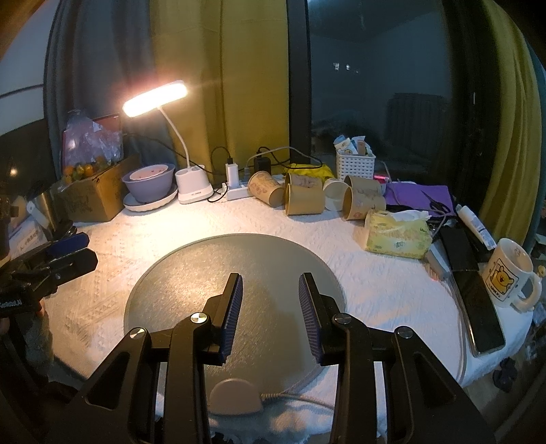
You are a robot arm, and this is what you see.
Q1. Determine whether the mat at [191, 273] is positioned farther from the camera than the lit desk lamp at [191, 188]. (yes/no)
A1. No.

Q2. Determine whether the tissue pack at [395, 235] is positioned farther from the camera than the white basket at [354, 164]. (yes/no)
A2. No.

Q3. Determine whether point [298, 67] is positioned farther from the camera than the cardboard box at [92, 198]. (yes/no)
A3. Yes.

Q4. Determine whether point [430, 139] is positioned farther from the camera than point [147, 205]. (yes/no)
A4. Yes.

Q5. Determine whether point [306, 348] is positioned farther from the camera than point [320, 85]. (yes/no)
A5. No.

